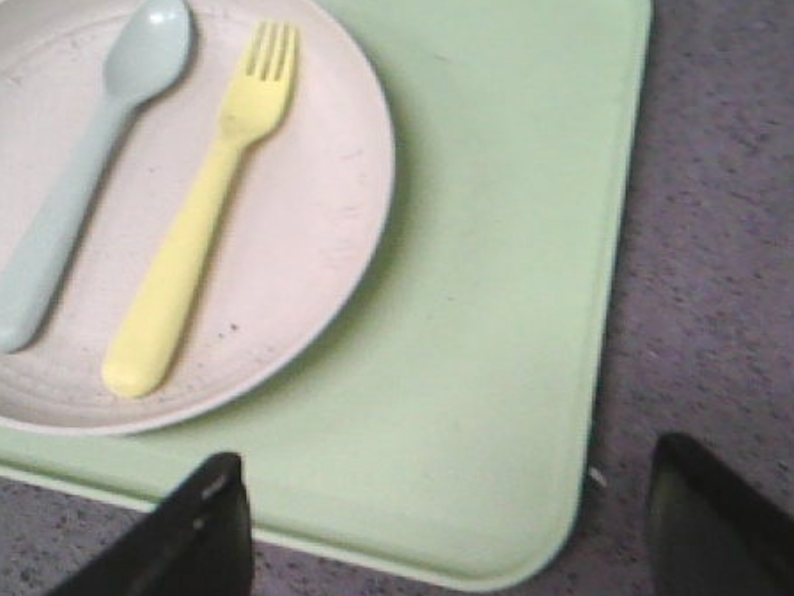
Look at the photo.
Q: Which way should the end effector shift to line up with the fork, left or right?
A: Left.
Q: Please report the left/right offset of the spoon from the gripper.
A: 0.146 meters to the left.
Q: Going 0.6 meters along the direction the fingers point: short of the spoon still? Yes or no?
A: No.
